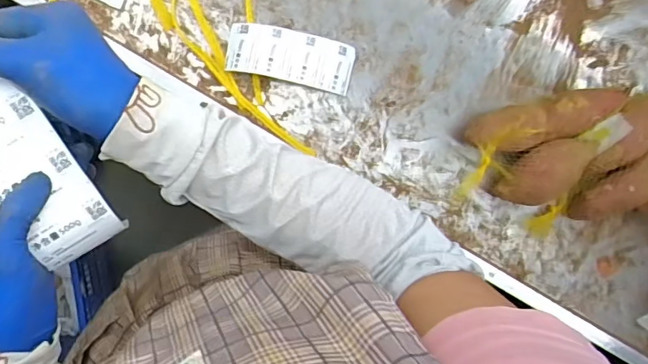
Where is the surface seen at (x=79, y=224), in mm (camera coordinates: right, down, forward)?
(-172, 30, 334)

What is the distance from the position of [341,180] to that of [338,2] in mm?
321

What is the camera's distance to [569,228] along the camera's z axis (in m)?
0.620

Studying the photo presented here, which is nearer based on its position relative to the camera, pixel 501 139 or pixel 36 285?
pixel 36 285

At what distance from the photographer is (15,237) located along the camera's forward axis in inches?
11.59

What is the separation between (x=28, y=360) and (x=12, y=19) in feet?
0.712

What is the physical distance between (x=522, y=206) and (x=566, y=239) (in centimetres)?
6.6

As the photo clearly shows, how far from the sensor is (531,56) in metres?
0.620

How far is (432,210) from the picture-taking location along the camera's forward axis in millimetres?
621

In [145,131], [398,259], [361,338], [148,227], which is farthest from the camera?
[148,227]

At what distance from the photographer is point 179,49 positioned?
591mm

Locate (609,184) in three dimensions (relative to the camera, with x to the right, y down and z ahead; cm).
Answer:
(30.4, 0.4, 57.4)

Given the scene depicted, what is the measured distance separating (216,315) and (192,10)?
0.408 meters

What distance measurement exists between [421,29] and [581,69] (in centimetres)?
19.1

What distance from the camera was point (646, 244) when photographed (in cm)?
60.4

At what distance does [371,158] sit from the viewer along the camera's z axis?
2.024 ft

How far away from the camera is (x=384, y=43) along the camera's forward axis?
61.5 cm

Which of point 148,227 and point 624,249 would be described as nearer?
point 624,249

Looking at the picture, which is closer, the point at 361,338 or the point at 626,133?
the point at 361,338

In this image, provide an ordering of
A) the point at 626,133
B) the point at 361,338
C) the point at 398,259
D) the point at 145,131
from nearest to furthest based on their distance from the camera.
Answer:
the point at 361,338, the point at 145,131, the point at 398,259, the point at 626,133

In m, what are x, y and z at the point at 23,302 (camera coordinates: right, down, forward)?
(-0.196, 0.078, 0.307)

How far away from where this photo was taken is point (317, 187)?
35.7 centimetres

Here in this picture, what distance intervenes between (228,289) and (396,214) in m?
0.133
